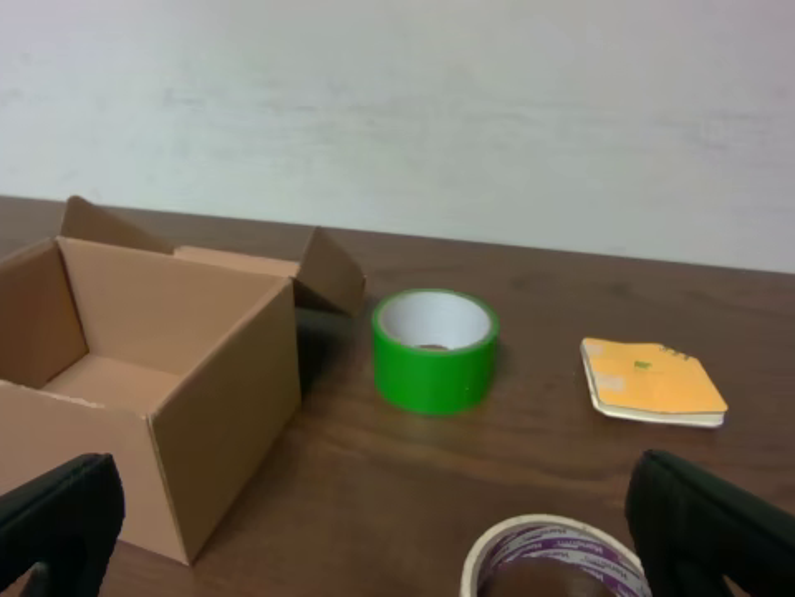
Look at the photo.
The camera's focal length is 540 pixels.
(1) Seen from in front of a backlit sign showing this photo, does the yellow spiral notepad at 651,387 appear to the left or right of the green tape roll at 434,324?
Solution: right
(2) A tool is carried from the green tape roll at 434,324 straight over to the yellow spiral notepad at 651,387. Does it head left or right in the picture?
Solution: right
